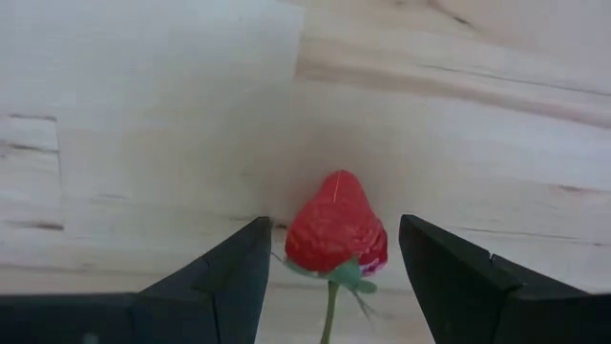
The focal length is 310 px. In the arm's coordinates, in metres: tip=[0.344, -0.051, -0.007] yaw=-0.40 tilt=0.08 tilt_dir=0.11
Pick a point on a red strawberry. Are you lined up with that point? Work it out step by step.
Red strawberry: pixel (333, 229)
Going straight down, the gripper lands at: (336, 226)
Error right in the image ≈ -0.004 m
Error up in the image ≈ 0.009 m
Image right, in the arm's axes = (cos(yaw), sin(yaw)) = (cos(-0.40), sin(-0.40)) = (0.921, -0.389)
Image up, in the arm's axes = (-sin(yaw), cos(yaw)) = (0.389, 0.921)
Move = error right · image right + error up · image up = -0.004 · (0.921, -0.389) + 0.009 · (0.389, 0.921) = (0.000, 0.010) m
New position = tip + move = (0.344, -0.051) + (0.000, 0.010) = (0.344, -0.041) m
Length of the move = √(0.000² + 0.010²) = 0.010 m
Lined up (within 0.02 m)? 0.010 < 0.02, so yes
